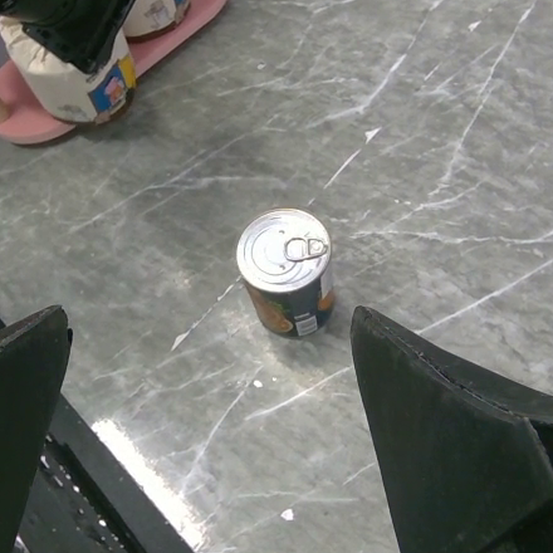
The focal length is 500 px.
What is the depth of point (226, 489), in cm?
40.6
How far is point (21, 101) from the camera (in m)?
0.648
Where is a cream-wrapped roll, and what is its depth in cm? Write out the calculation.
Position in the image: (72, 96)
Edges: (16, 66), (134, 81)
Size in pixels = √((134 − 16)² + (81 − 66)²) = 119 px
Actual size ≈ 12.9 cm
Depth = focal length × actual size / size in pixels = 500 × 12.9 / 119 = 54.2 cm
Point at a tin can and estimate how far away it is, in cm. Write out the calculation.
Position in the image: (284, 246)
Edges: (246, 287), (330, 259)
Size in pixels = √((330 − 246)² + (287 − 259)²) = 89 px
Actual size ≈ 6.5 cm
Depth = focal length × actual size / size in pixels = 500 × 6.5 / 89 = 36.5 cm
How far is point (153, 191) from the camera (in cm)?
56.6
